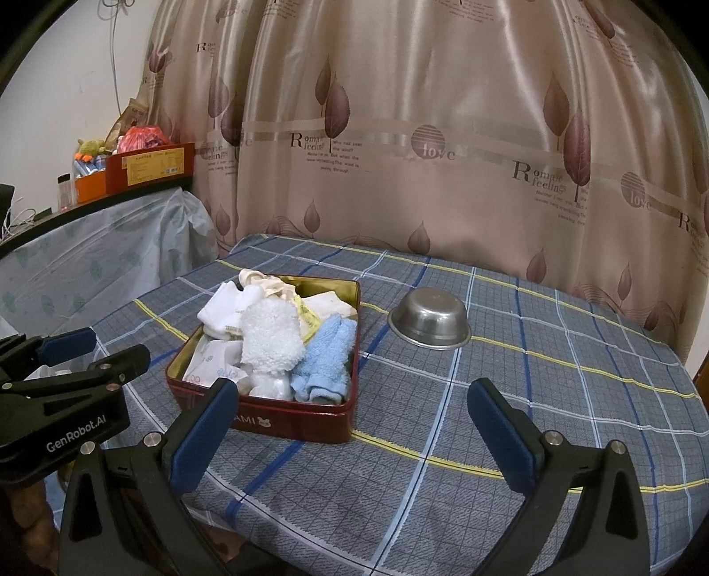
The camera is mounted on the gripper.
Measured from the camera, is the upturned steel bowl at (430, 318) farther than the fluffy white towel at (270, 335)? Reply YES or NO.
YES.
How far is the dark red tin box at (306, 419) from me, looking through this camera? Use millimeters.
199
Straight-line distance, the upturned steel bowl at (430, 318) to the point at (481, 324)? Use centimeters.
11.4
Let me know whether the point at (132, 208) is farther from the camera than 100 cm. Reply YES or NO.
NO.
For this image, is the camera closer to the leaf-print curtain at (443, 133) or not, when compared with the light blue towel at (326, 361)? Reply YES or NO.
NO.
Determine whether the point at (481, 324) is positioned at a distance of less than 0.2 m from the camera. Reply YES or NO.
NO.
